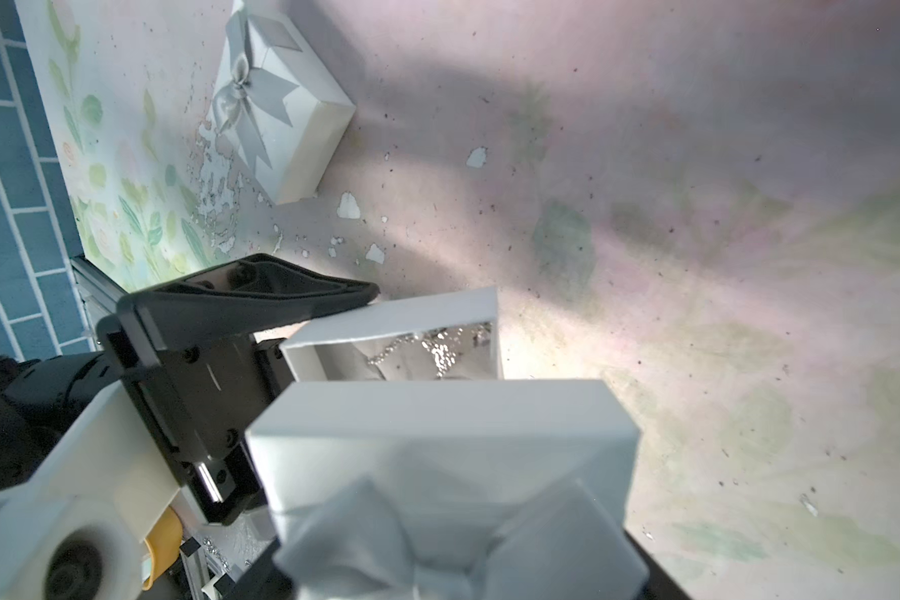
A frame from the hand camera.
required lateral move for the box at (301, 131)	left
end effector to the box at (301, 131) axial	152mm
